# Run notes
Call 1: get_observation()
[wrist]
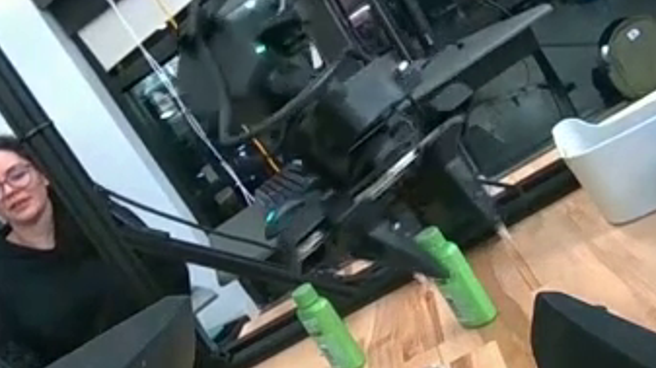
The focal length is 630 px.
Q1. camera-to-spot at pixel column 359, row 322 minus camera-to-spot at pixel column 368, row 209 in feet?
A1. 1.0

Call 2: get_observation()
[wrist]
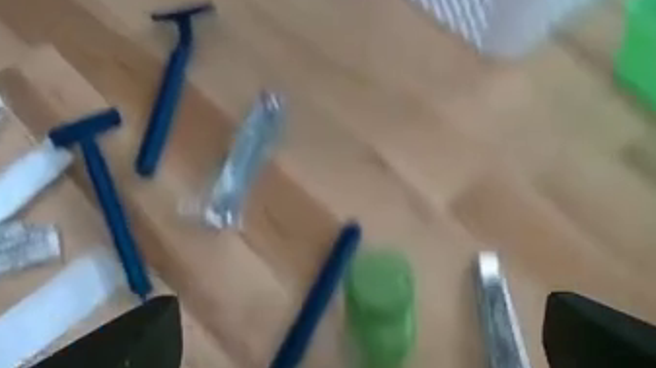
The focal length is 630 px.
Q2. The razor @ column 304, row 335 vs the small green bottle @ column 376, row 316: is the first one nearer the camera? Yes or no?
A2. no

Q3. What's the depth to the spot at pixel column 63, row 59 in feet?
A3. 1.3

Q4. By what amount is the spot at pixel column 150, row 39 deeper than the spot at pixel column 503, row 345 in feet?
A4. 0.3

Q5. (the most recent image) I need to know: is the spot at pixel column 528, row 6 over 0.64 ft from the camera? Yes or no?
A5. yes

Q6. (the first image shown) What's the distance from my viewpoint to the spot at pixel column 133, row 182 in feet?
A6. 11.5

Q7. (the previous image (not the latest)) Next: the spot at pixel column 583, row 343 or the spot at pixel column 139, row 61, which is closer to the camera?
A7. spot at pixel column 583, row 343

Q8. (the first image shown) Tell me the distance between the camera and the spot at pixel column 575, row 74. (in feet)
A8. 12.1

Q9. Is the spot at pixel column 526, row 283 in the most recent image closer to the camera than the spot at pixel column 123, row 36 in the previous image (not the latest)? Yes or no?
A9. yes

